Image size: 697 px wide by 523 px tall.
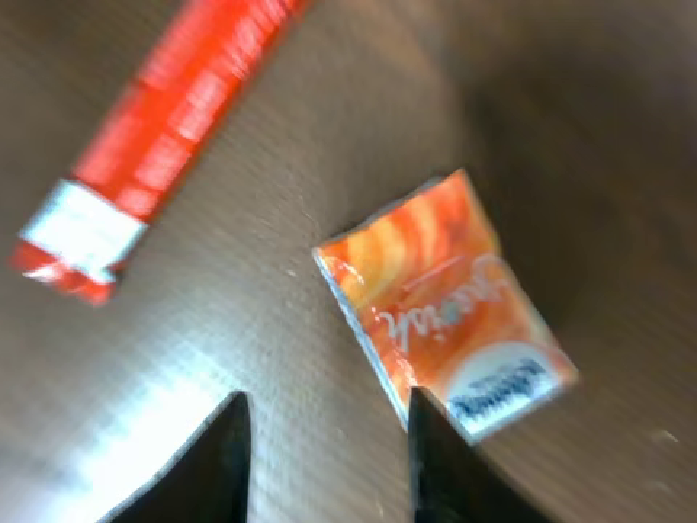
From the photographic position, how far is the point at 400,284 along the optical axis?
0.131 m

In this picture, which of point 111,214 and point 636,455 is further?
point 636,455

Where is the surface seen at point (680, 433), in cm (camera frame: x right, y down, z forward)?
(11.8, 6.1, 17.3)

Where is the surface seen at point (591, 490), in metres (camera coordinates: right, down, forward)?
(0.086, 0.081, 0.170)

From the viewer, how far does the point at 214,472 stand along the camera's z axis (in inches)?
2.48

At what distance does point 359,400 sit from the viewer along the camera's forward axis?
0.540ft

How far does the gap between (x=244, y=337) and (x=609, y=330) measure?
12.9 centimetres

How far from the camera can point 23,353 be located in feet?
0.511

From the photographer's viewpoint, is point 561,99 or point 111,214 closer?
point 111,214

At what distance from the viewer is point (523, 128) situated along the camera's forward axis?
170 mm

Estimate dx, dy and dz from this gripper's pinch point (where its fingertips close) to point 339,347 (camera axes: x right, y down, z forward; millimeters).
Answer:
(2, -4, 70)

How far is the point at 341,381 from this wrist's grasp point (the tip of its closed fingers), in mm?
70

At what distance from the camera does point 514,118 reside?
170 millimetres

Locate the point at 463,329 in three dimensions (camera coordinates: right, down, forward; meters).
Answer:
(0.031, 0.018, 0.131)

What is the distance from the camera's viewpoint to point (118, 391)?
0.158 meters

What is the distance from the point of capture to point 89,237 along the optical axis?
14.9 cm

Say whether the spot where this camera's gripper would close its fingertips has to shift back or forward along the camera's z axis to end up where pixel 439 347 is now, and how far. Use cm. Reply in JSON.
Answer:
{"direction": "forward", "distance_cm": 3.6}

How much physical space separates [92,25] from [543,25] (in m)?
0.160

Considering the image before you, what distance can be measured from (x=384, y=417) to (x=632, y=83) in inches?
5.86

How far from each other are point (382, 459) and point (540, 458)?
5.6 centimetres

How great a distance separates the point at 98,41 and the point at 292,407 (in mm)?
145

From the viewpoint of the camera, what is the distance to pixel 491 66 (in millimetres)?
170

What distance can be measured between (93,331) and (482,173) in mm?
147

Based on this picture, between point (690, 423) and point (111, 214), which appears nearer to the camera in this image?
point (111, 214)

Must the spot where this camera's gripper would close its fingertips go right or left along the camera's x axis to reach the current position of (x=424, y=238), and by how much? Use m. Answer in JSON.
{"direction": "right", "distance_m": 0.027}
